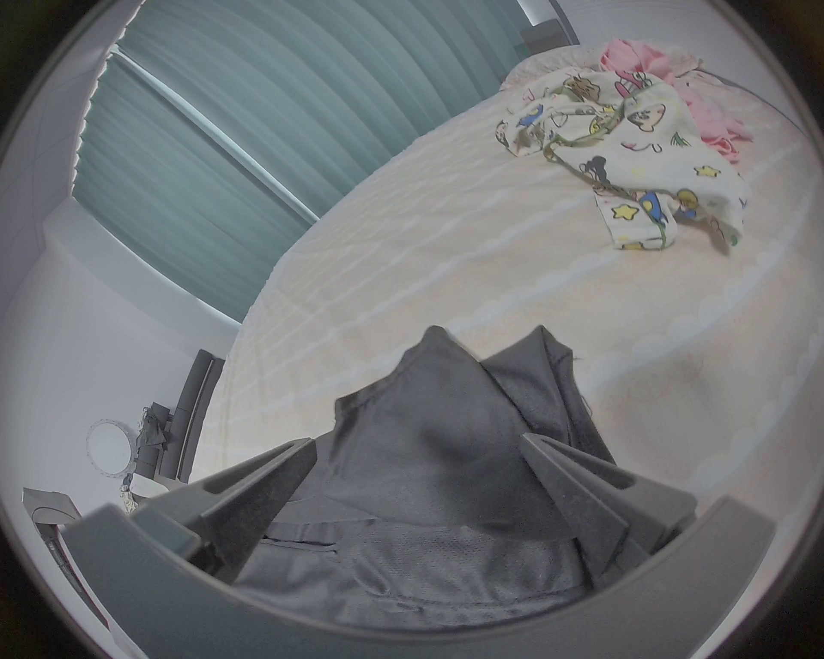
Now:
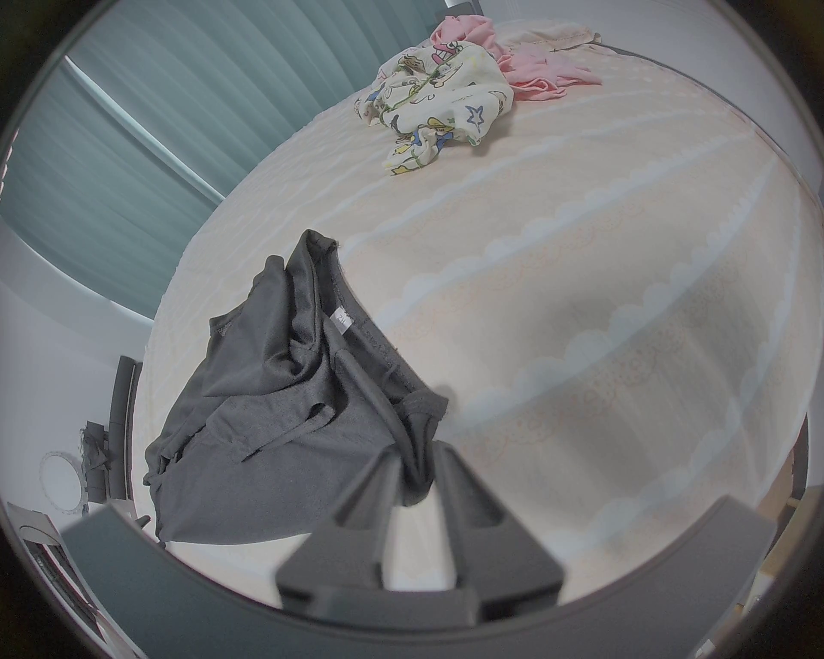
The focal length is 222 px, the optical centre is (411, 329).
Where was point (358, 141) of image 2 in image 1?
[515, 175]
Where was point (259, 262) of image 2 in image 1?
[402, 327]
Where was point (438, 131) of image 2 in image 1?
[683, 205]
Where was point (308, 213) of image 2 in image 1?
[484, 277]
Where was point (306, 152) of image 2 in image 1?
[426, 179]
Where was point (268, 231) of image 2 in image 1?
[403, 281]
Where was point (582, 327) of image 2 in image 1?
out of view
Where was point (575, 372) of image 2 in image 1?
out of view
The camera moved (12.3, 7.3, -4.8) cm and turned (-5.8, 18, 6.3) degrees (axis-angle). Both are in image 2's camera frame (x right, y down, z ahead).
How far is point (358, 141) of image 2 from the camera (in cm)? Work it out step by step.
In image 1: (515, 175)
Lens distortion: too large to triangulate
Depth ≈ 29.5 cm
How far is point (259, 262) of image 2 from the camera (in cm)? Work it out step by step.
In image 1: (402, 327)
Lens distortion: too large to triangulate
Depth ≈ 25.6 cm
